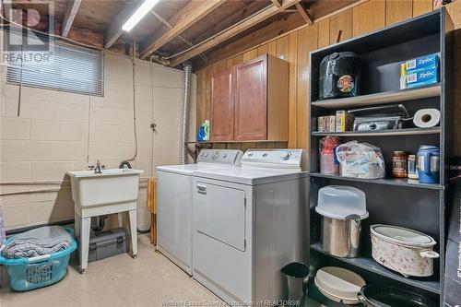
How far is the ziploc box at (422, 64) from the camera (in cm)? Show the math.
Opposite edges: (405, 66), (439, 59)
True size ≈ 20.8 cm
Size in pixels = √((439 − 405)² + (66 − 59)²) = 35 px
Focal length ≈ 230 px
Distance from the camera = focal length × true size ÷ size in pixels = 230 × 20.8 ÷ 35 = 136.7 cm
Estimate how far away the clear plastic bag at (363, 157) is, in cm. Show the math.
Opposite edges: (336, 159), (384, 159)
True size ≈ 33.3 cm
Size in pixels = 384 − 336 = 48 px
Distance from the camera = focal length × true size ÷ size in pixels = 230 × 33.3 ÷ 48 = 159.6 cm
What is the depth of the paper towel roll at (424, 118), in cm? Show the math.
Opposite edges: (412, 118), (440, 118)
True size ≈ 16.6 cm
Size in pixels = 440 − 412 = 28 px
Distance from the camera = focal length × true size ÷ size in pixels = 230 × 16.6 ÷ 28 = 136.4 cm
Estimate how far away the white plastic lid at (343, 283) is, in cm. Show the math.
Opposite edges: (314, 277), (360, 291)
True size ≈ 36.0 cm
Size in pixels = √((360 − 314)² + (291 − 277)²) = 48 px
Distance from the camera = focal length × true size ÷ size in pixels = 230 × 36.0 ÷ 48 = 172.5 cm
